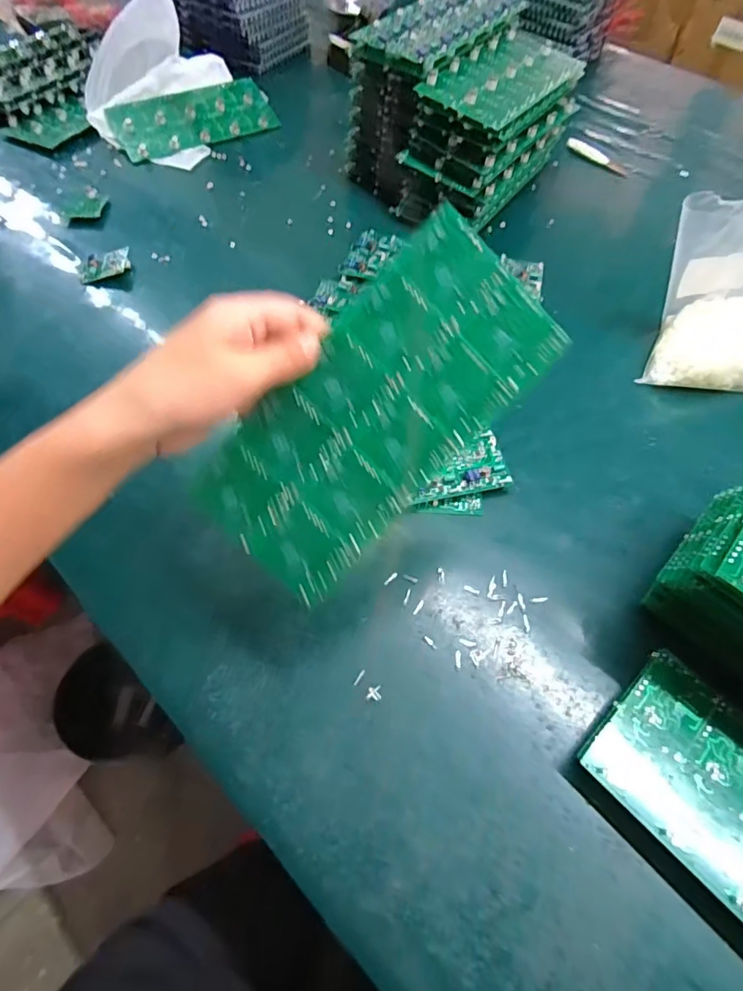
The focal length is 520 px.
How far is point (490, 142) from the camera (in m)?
0.59
